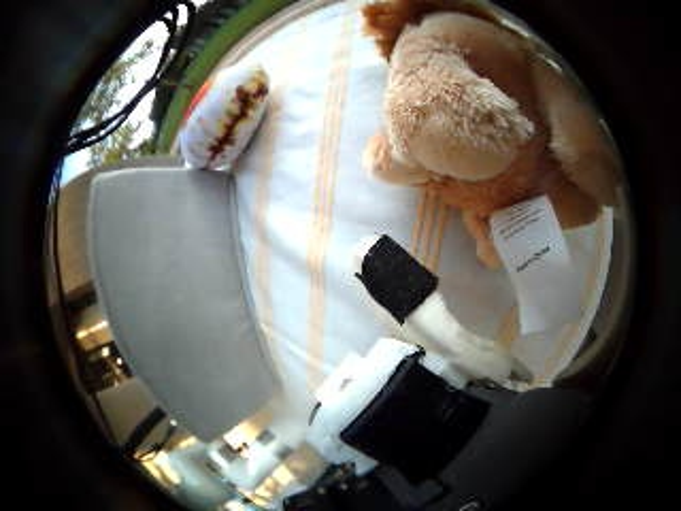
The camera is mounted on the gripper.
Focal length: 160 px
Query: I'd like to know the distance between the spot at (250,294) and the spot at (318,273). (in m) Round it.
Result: Close to 0.11 meters.
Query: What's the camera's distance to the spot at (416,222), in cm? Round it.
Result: Maybe 8 centimeters.
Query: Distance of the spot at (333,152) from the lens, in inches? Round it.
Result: The spot at (333,152) sits about 4 inches away.
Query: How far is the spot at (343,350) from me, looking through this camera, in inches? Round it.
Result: About 5 inches from the camera.
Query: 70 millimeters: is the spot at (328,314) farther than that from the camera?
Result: Yes
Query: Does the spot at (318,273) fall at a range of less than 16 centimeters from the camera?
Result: Yes
